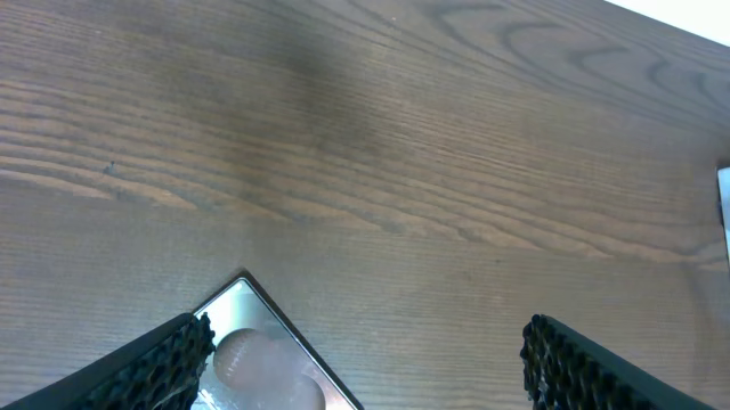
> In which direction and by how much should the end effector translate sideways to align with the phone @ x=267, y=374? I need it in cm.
Left 8.0cm
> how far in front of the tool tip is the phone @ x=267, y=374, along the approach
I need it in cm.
Roughly 13.4cm
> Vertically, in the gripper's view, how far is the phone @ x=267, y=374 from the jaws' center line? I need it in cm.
Down 17.9cm
